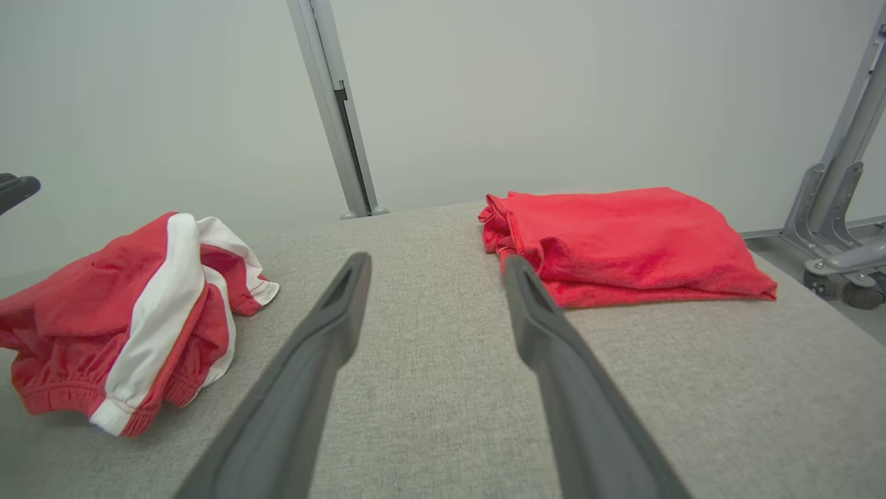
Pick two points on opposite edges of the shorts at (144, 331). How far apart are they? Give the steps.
Real size: about 11.3 cm
Edges: (101, 249), (183, 406)
Apparent size = sqrt((183 - 101)^2 + (406 - 249)^2) = 177 px
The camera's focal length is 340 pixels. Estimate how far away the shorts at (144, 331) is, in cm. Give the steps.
Distance from the camera = focal length * real size / apparent size = 340 * 11.3 / 177 = 21.7 cm
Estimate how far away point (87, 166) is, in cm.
66.4
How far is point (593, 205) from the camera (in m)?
0.332
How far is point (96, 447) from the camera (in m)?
0.193
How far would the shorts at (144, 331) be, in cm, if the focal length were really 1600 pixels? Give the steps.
Distance from the camera = focal length * real size / apparent size = 1600 * 11.3 / 177 = 102.1 cm
